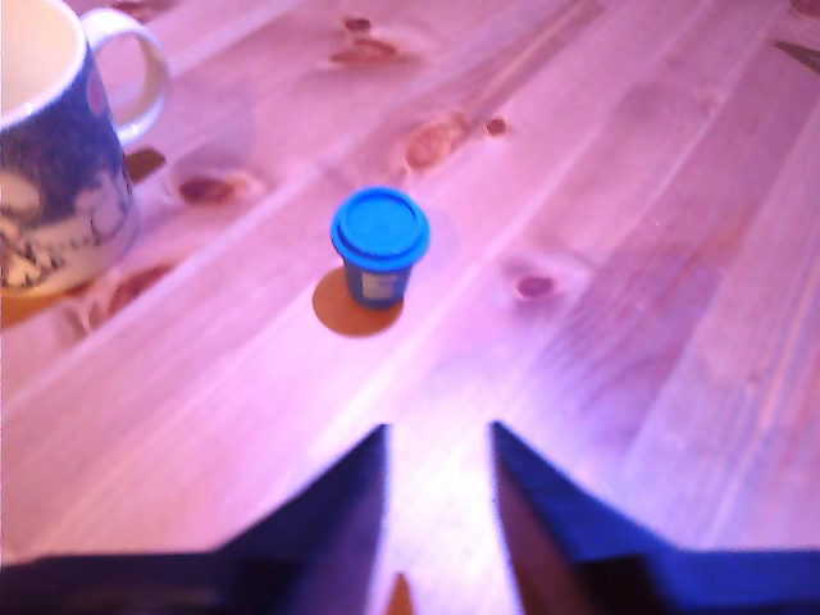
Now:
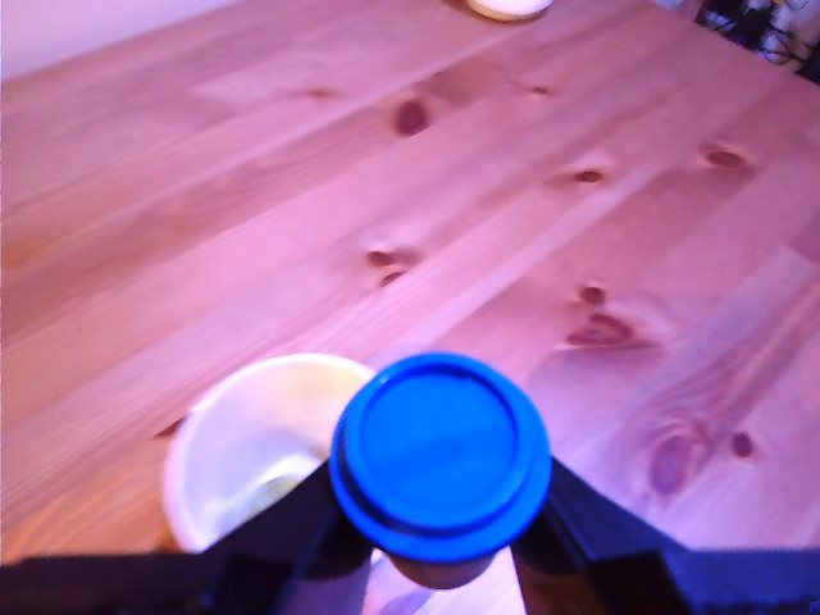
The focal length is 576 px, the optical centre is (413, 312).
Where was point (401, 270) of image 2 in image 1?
[151, 16]
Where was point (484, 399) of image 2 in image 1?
moved
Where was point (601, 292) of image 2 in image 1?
[366, 23]
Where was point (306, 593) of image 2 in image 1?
on the gripper
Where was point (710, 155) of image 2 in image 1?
out of view
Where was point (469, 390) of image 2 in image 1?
moved
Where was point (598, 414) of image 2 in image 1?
[359, 115]
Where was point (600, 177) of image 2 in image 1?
out of view
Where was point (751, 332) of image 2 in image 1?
[511, 44]
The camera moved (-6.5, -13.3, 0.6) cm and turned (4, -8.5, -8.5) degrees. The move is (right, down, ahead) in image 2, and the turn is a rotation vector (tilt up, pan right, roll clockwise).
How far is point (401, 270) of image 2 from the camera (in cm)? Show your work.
In image 1: (151, 16)
Lens distortion: small
Without the rotation = (151, 16) rotated by (-4, 8.5, 8.5) degrees = (294, 51)
Disparity in y = 51 − 270 = -219 px
Pixels from centre = 51 − 312 = -261 px
Depth = (focal length × move down − pixels from centre × move ahead) ÷ disparity = (576 × (-13.3) − (-261) × 0.6) ÷ (-219) = (-7660.8 − (-156.6)) ÷ (-219) = -7504.2 ÷ (-219) = 34.3 cm
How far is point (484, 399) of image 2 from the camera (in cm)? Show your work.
In image 1: it moved, so can't triangulate
Depth ≈ 10.1 cm
